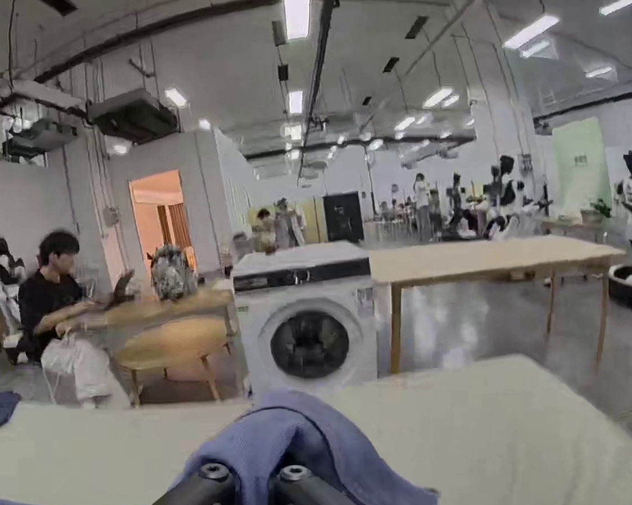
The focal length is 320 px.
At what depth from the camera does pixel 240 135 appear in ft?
26.744

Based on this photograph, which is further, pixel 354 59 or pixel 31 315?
pixel 354 59

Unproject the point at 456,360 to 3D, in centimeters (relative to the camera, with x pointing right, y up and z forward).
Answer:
(104.7, -72.8, 212.4)

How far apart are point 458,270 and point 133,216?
6.430m

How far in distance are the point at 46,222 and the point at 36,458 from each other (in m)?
5.924

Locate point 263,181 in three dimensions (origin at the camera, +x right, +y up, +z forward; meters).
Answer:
(-1.322, 1.878, 8.312)

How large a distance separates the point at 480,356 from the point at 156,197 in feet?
21.498

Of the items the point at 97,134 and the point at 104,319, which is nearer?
the point at 104,319

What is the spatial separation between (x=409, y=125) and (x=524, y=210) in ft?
17.110

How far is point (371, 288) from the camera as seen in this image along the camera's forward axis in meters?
1.354

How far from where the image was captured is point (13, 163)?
384.9cm

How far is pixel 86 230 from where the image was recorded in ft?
16.944

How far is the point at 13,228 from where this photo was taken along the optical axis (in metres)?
3.710

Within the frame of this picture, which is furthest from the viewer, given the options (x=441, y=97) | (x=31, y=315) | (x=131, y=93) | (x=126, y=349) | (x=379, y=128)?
(x=379, y=128)

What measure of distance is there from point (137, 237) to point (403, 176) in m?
6.552

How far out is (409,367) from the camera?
6.968ft

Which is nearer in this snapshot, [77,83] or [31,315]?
[31,315]

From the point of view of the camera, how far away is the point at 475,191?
255.64 inches

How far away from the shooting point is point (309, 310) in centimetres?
134.8

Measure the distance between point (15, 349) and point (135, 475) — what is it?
3.610m

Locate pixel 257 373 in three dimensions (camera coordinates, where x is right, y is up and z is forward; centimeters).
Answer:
(-25.7, -54.9, 137.2)

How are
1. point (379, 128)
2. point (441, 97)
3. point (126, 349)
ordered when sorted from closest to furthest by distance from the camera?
1. point (126, 349)
2. point (441, 97)
3. point (379, 128)

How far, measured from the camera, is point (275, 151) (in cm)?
825.4
